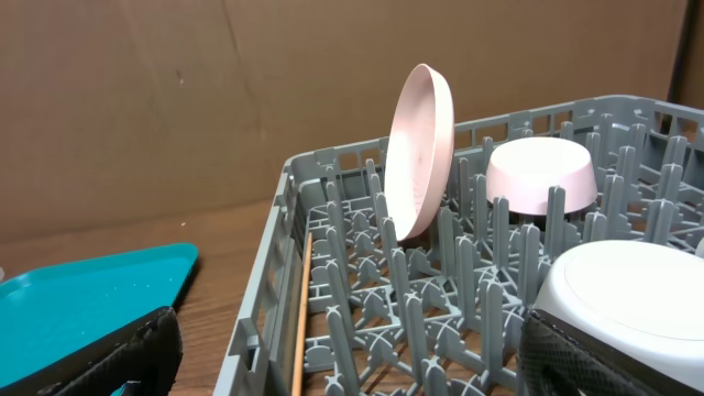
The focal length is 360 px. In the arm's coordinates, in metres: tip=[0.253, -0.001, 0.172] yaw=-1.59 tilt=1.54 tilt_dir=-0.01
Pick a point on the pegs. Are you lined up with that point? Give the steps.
Pegs: pixel (462, 264)
Going straight down, the gripper lands: below the image
Error right in the image ≈ 0.071 m
Error up in the image ≈ 0.163 m
Image right, in the arm's axes = (cos(yaw), sin(yaw)) = (cos(-1.59), sin(-1.59)) = (-0.019, -1.000)
Image up, in the arm's axes = (-sin(yaw), cos(yaw)) = (1.000, -0.019)
Move = error right × image right + error up × image up = 0.071 × (-0.019, -1.000) + 0.163 × (1.000, -0.019) = (0.162, -0.074) m
Target = tip + move = (0.253, -0.001) + (0.162, -0.074) = (0.415, -0.075) m
Length of the move = √(0.162² + (-0.074)²) = 0.178 m
Lined up (within 0.02 m)? 0.178 ≥ 0.02, so no
